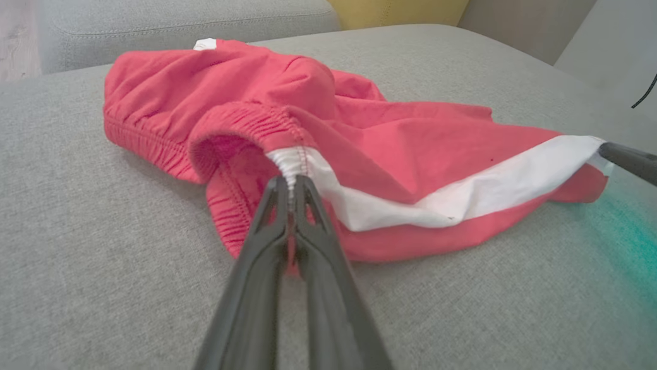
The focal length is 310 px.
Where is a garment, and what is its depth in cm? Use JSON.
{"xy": [237, 114], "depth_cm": 11.3}
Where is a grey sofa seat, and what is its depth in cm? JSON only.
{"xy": [60, 262], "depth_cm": 14.5}
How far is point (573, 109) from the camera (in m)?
0.346
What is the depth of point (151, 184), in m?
0.185
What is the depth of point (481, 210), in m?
0.190
